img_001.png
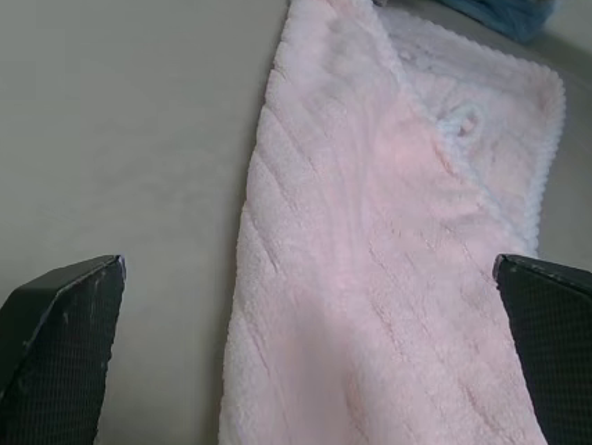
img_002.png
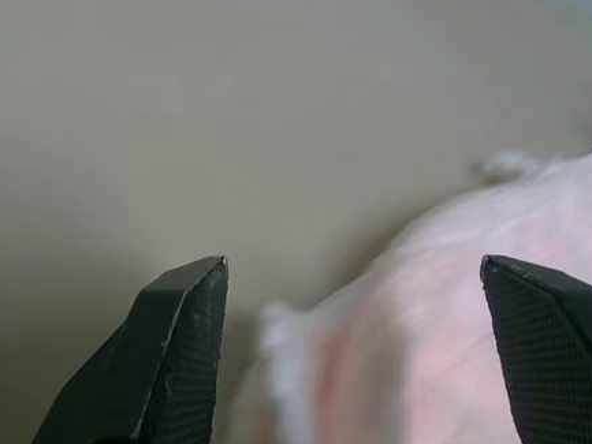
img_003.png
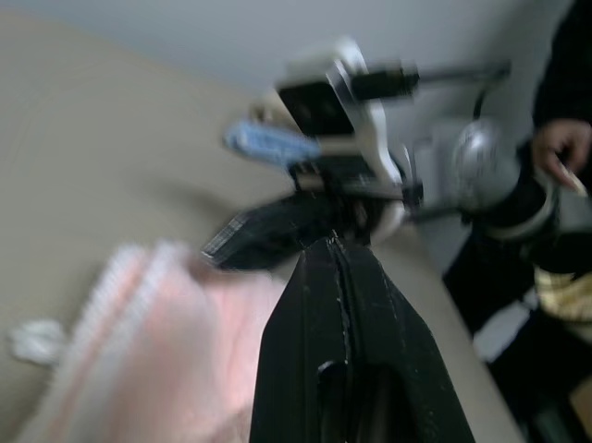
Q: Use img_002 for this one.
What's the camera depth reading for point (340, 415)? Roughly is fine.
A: Approx. 15 centimeters
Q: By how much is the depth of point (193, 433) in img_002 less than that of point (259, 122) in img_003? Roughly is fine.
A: 38 centimeters
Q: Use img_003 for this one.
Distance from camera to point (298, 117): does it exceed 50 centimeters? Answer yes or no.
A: No
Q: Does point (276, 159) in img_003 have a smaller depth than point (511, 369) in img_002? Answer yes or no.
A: No
